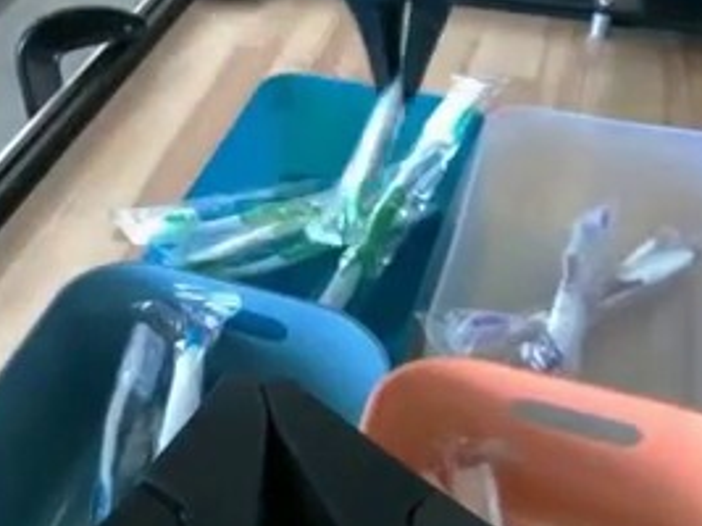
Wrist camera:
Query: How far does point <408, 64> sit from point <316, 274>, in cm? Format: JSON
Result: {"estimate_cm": 11.6}
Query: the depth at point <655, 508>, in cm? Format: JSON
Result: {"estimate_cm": 35.0}
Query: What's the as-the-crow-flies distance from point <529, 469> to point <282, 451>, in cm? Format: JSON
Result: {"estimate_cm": 29.1}
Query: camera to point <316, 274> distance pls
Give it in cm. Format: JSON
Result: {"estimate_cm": 44.7}
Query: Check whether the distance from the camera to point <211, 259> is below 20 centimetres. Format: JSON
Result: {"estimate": false}
